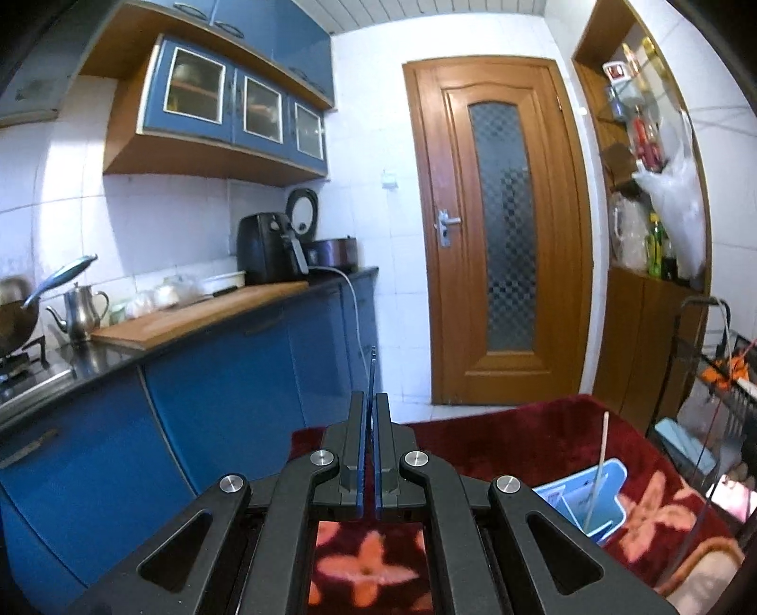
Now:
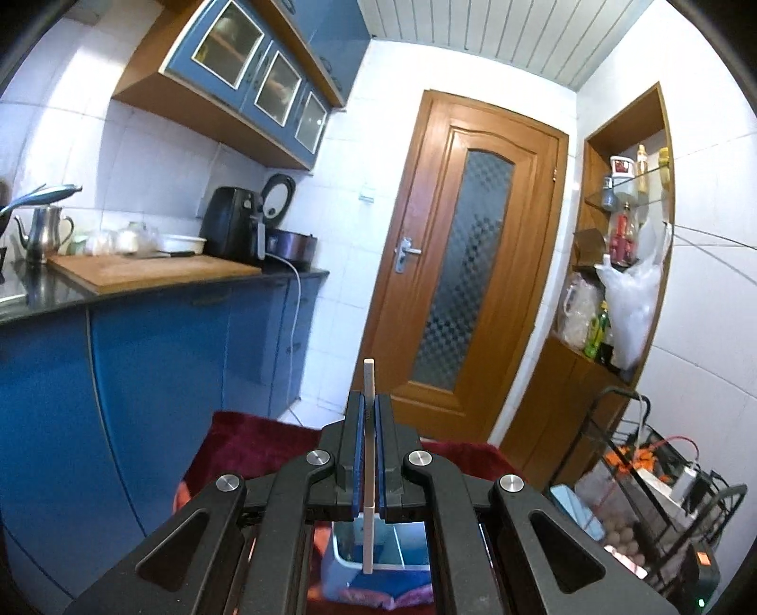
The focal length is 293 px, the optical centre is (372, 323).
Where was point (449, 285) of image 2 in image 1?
[498, 245]
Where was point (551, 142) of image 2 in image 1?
[542, 72]
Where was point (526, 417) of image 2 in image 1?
[611, 357]
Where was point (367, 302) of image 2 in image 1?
[424, 285]
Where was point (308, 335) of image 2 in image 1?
[375, 335]
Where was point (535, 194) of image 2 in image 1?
[549, 128]
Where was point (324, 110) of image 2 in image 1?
[316, 116]
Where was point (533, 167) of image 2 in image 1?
[535, 102]
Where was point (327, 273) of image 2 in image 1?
[376, 269]
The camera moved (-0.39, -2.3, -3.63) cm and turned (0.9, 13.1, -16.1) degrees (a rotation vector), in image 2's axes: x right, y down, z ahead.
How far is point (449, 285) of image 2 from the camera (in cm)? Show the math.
Same point in image 1: (498, 245)
Lens distortion: too large to triangulate
Estimated depth ~ 143.2 cm
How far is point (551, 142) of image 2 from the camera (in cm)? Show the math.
Same point in image 1: (542, 72)
Lens distortion: too large to triangulate
Estimated depth ~ 116.7 cm
